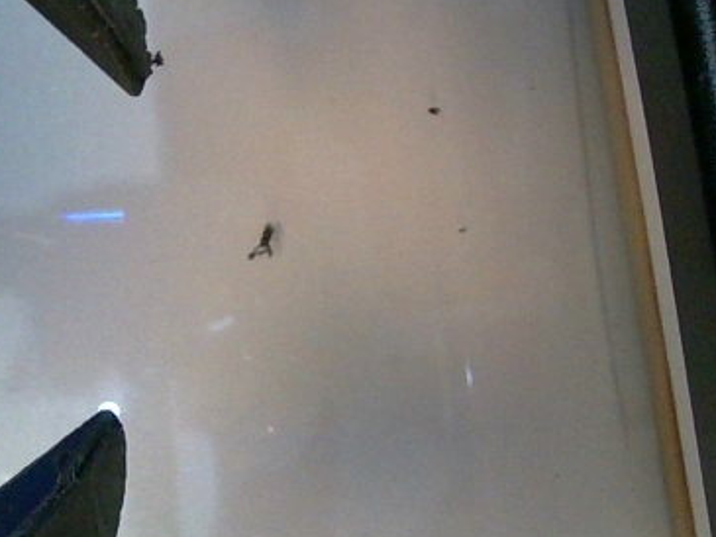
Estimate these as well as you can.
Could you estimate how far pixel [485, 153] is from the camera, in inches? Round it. 10 in from the camera.
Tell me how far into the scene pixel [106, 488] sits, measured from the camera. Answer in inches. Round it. Approximately 4 in.
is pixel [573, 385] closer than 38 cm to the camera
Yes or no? yes
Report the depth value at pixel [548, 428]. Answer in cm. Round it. It's 24 cm away.
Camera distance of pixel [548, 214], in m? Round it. 0.25 m.
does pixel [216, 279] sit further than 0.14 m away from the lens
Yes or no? yes
